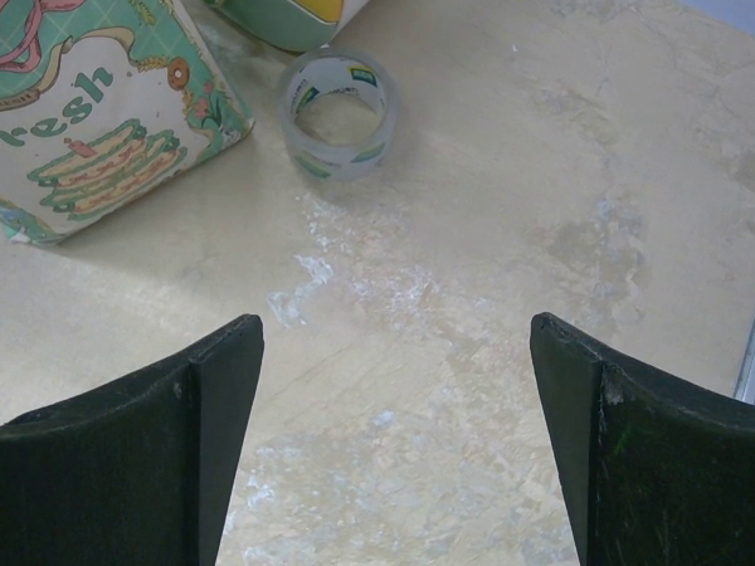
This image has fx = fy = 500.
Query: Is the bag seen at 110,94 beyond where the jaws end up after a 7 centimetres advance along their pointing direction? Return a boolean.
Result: True
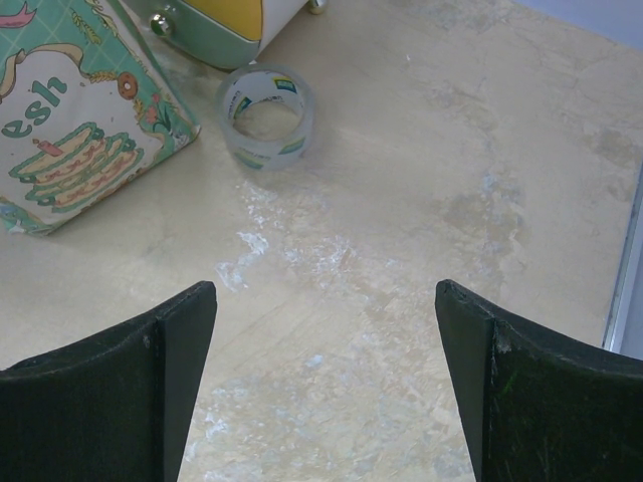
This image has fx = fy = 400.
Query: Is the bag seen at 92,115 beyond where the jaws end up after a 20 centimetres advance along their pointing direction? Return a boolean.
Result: False
